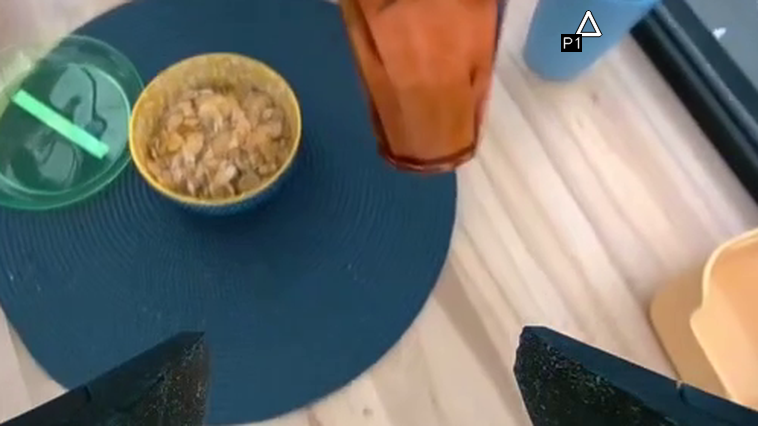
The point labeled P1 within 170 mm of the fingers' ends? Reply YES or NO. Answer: NO
